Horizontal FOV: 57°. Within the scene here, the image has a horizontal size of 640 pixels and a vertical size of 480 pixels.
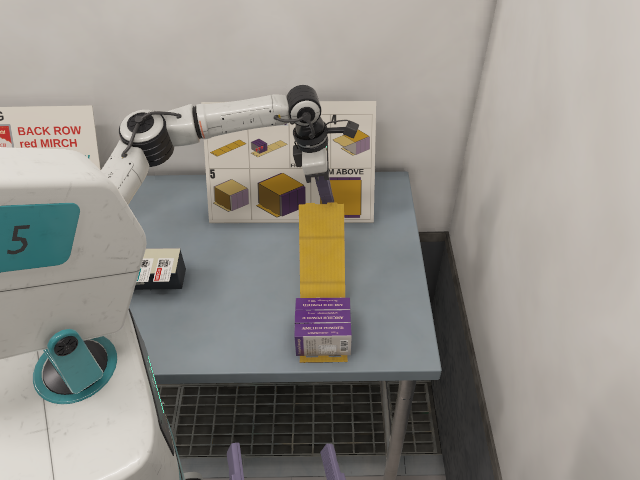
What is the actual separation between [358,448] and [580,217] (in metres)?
1.372

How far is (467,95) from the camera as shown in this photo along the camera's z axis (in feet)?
4.807

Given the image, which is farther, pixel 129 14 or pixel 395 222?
pixel 395 222

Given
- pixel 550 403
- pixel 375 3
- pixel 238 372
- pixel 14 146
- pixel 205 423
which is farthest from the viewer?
pixel 205 423

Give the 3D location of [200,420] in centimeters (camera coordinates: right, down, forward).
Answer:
(-42.5, 64.2, 208.6)

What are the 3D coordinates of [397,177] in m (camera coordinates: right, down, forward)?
(0.213, -0.172, 1.614)

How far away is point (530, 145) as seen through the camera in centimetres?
109.6

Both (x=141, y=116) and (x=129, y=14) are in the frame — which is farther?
(x=129, y=14)

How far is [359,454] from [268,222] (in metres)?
0.935

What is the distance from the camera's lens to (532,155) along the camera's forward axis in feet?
3.565

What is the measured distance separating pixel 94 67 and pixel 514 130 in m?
0.975

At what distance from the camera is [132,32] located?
1.337 metres

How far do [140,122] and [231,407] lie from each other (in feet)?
4.409

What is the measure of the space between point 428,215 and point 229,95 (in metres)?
0.697

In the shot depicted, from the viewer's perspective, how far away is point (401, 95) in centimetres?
146.4

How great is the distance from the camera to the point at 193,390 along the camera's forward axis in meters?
2.167

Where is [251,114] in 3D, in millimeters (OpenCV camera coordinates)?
(-128, -234, 1093)

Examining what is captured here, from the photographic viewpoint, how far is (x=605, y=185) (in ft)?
2.651

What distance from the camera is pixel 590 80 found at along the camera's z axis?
0.848m

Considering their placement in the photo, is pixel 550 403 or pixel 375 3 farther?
pixel 375 3

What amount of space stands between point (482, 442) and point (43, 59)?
4.611ft

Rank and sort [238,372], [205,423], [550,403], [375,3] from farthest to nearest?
[205,423] > [375,3] > [238,372] > [550,403]

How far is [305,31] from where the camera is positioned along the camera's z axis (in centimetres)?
133.8
